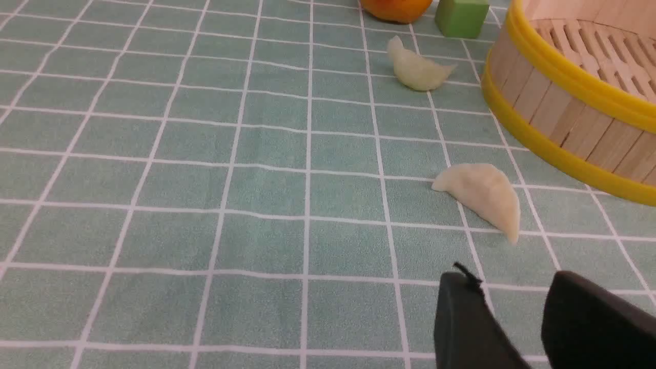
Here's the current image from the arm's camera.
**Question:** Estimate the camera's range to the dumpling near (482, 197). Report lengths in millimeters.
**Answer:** 275 mm.

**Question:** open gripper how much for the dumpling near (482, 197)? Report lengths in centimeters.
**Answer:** 2.9 cm.

